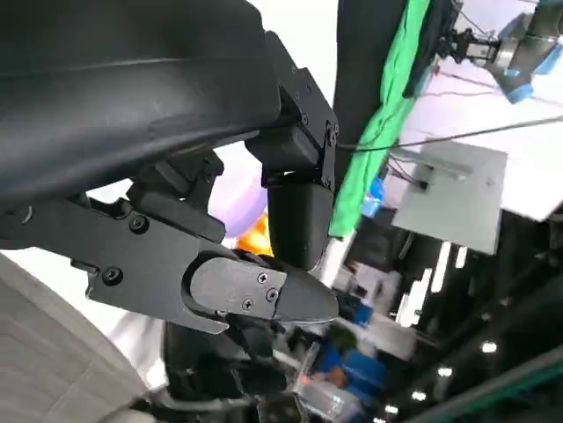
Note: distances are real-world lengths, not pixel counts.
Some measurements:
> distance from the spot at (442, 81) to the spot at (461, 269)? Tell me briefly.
Looks like 11.1 feet.
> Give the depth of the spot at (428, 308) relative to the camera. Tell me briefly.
15.5 feet.
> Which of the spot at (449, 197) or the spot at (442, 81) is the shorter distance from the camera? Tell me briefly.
the spot at (449, 197)
